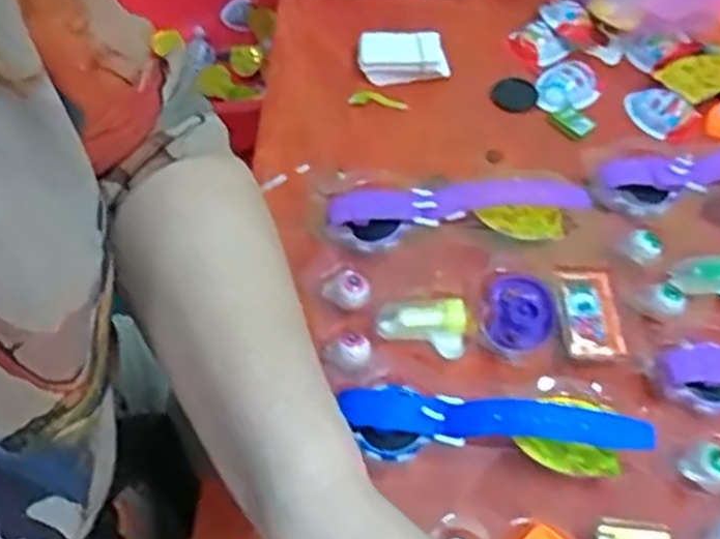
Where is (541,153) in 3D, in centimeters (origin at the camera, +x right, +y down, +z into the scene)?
(11.3, -7.3, 49.2)

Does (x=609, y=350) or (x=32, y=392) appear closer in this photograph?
(x=32, y=392)

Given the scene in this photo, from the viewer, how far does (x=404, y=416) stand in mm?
373

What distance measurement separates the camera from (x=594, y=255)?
43.4cm

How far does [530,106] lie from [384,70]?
0.101 m

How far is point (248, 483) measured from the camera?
0.828 ft

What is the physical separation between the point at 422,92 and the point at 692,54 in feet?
0.604

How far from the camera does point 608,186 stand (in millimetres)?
462

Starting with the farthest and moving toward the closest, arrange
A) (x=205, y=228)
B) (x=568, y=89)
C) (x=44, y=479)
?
(x=568, y=89) > (x=205, y=228) > (x=44, y=479)

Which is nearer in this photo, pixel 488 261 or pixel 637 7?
pixel 488 261

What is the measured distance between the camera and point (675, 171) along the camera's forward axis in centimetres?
46.4

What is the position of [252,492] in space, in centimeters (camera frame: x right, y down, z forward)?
(-3.4, 7.1, 25.1)

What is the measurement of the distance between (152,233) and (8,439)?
97 mm

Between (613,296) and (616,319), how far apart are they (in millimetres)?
14

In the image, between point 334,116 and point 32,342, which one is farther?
point 334,116

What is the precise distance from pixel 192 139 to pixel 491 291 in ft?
0.581

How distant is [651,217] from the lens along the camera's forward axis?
0.456 metres

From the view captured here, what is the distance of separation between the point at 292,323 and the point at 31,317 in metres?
0.093

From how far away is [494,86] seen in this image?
54.2cm

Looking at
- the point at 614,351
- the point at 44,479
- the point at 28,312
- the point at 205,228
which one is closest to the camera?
the point at 28,312

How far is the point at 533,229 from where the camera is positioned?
44.5 cm

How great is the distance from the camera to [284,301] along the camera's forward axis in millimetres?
310

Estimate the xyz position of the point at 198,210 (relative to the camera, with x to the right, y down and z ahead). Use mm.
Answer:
(-66, -24, 323)
